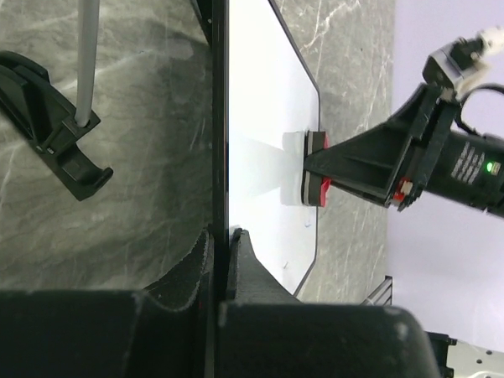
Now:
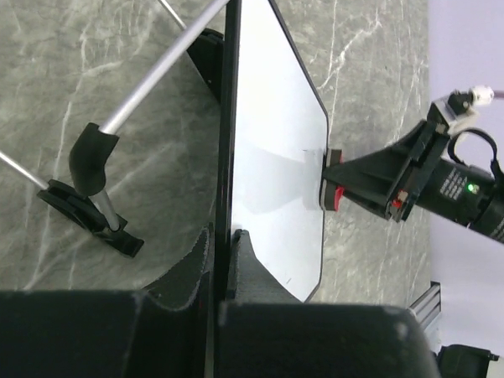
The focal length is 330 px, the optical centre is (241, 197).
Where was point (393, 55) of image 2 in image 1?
[368, 40]
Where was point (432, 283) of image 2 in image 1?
[386, 277]
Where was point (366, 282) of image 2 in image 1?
[335, 265]
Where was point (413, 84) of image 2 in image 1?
[381, 75]
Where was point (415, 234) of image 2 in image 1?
[376, 224]
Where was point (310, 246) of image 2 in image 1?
[298, 205]
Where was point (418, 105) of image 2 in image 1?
[384, 97]
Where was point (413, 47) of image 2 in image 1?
[382, 38]
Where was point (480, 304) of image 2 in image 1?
[428, 297]
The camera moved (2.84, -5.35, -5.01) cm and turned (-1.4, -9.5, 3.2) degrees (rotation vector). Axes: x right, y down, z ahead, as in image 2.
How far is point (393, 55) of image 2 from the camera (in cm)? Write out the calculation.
In image 1: (368, 40)
Lens distortion: small
Without the rotation = (368, 40) rotated by (1.4, 9.5, -3.2) degrees = (427, 7)
Shift in y = 7 - 55 = -48 px
Pixels from centre = 7 - 197 = -190 px
Depth = (focal length · move down - pixels from centre · move ahead) / shift = (330 · (-5.35) - (-190) · (-5.01)) / (-48) = (-1765.5 - 951.9) / (-48) = -2717.4 / (-48) = 56.6 cm
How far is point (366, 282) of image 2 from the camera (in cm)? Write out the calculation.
In image 1: (335, 265)
Lens distortion: small
Without the rotation = (335, 265) rotated by (1.4, 9.5, -3.2) degrees = (401, 254)
Shift in x = 401 - 366 = 35 px
Pixels from centre = 401 - 241 = 160 px
Depth = (focal length · move right - pixels from centre · move ahead) / shift = (330 · 2.84 - 160 · (-5.01)) / 35 = (937.2 - (-801.6)) / 35 = 1738.8 / 35 = 49.7 cm
